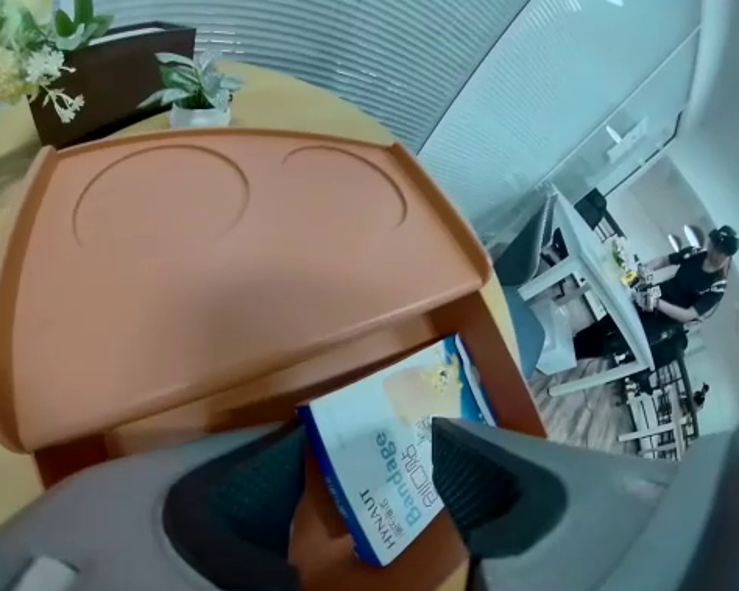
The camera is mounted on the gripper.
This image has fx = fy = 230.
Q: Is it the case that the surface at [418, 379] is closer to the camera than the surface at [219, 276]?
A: no
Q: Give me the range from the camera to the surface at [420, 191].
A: ~17.0 cm
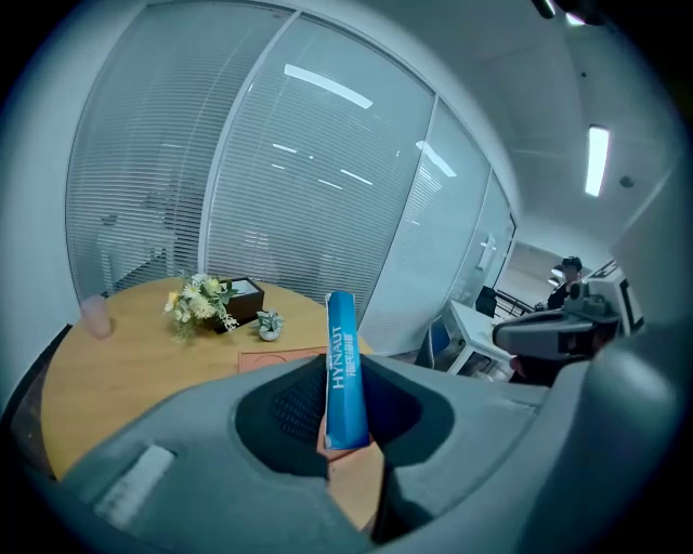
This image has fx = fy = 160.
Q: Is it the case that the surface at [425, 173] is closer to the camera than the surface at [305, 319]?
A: no
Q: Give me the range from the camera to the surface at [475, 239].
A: ~163.7 cm
